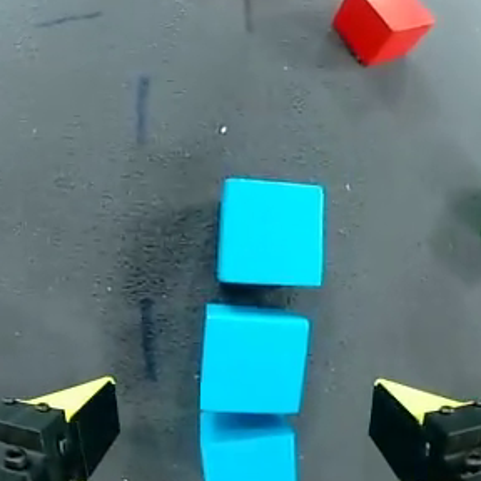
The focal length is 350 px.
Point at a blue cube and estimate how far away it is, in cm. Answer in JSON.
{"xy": [269, 219], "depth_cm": 10.0}
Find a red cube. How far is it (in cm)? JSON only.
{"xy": [381, 19], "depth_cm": 11.0}
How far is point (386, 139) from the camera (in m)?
0.138
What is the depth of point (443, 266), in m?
0.137
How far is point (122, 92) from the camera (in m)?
0.127
